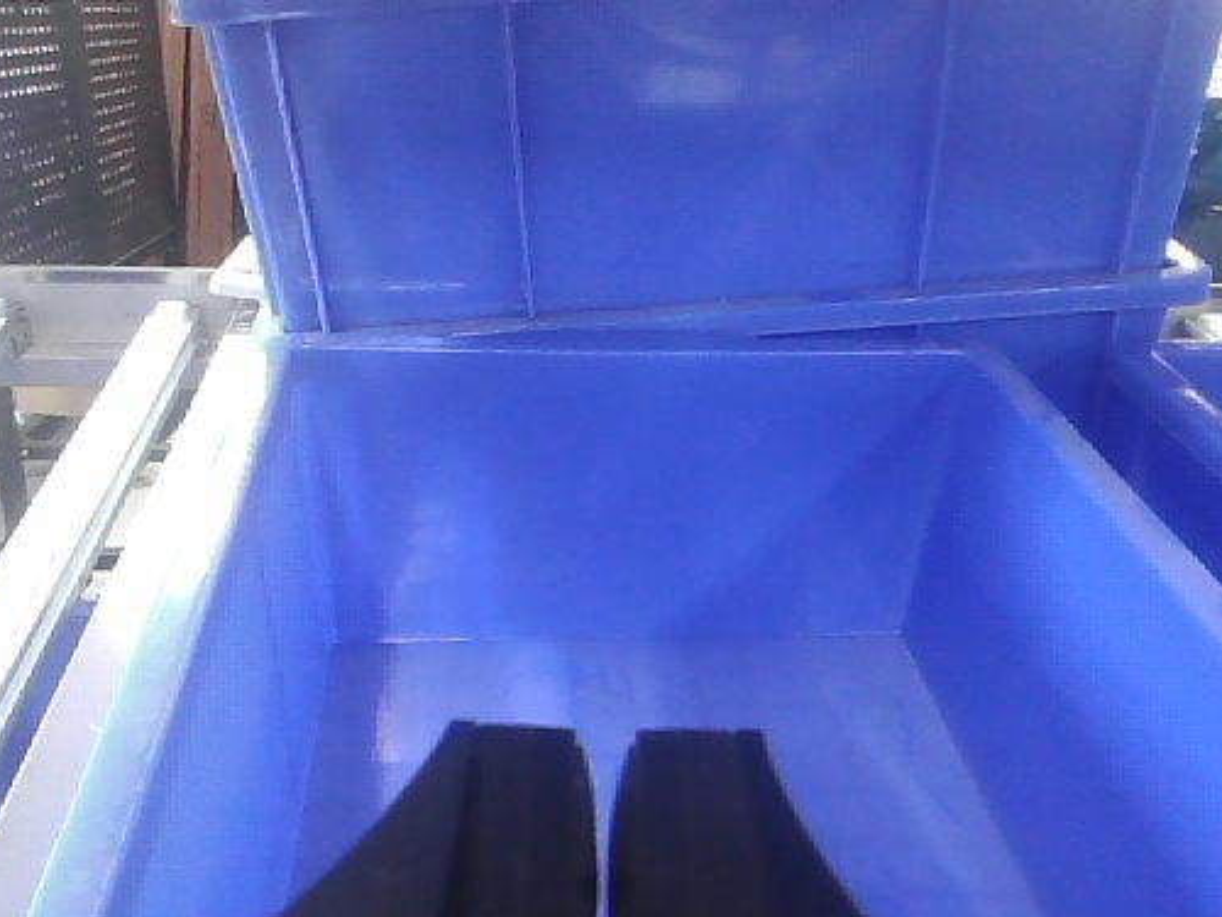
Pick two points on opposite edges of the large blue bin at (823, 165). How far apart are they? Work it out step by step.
Physical span ≈ 43.2 cm
Opposite edges: (238, 165), (1186, 165)
Apparent span = 1186 − 238 = 948 px
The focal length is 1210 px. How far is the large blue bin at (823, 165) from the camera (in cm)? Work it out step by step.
Depth = focal length × physical span ÷ apparent span = 1210 × 43.2 ÷ 948 = 55.1 cm
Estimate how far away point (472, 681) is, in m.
0.612
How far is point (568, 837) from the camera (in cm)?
9.8
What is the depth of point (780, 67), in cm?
52.7
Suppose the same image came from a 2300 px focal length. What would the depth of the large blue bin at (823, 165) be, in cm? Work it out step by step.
Depth = focal length × physical span ÷ apparent span = 2300 × 43.2 ÷ 948 = 104.8 cm
